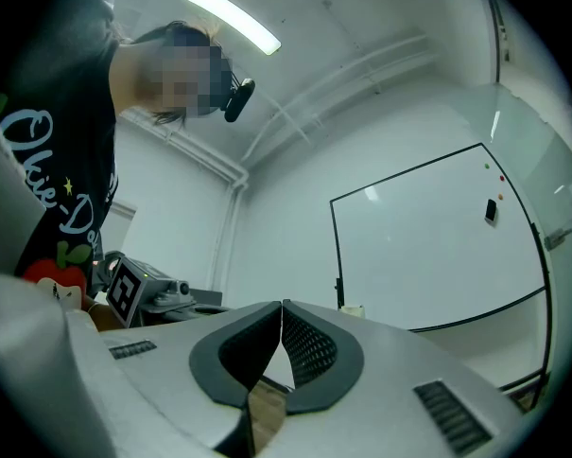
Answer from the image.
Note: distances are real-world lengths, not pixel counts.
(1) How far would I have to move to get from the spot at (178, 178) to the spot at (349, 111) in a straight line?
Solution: 2.52 meters
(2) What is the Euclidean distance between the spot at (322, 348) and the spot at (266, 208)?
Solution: 2.01 meters
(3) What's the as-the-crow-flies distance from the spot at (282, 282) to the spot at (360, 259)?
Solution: 0.90 meters
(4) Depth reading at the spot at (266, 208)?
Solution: 2.01 meters
